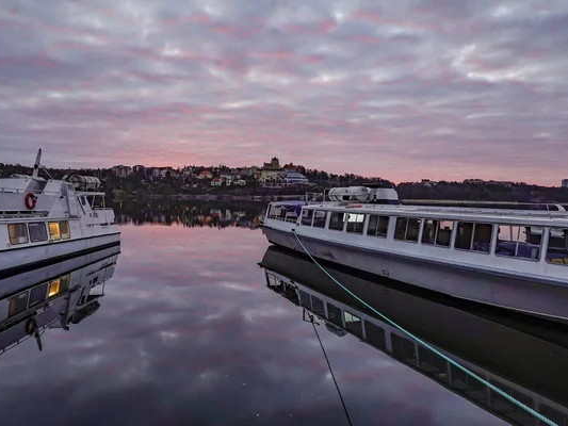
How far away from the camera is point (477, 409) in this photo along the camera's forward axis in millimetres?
10430

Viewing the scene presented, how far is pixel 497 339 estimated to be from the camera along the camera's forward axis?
1529 cm

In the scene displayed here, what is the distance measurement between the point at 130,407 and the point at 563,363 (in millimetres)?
13673

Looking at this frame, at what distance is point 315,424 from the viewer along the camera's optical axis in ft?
31.0

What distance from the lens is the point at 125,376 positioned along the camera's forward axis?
11.6 m

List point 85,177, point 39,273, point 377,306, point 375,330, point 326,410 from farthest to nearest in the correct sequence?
point 85,177 → point 39,273 → point 377,306 → point 375,330 → point 326,410

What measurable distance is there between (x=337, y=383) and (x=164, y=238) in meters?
40.7

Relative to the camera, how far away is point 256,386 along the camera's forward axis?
1128 cm

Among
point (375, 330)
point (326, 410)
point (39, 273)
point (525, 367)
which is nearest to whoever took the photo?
point (326, 410)

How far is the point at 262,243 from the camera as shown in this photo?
45633mm

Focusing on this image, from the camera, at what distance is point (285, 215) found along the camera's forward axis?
37612mm

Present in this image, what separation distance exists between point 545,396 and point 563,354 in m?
3.82

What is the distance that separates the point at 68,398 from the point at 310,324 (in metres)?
9.74

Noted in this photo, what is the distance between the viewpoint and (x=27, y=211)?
29707mm

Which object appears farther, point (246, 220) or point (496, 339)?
point (246, 220)

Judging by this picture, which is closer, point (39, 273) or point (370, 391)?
point (370, 391)

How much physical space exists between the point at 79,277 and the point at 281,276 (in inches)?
525

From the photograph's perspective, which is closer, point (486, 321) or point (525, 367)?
point (525, 367)

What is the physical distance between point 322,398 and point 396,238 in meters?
14.3

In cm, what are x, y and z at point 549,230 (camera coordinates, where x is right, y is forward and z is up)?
(1122, 1692, -75)

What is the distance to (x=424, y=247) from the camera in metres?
21.5

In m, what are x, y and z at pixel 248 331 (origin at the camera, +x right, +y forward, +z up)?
(-1.44, 16.01, -4.87)

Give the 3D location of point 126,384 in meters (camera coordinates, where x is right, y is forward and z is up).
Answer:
(-4.52, 11.10, -4.93)
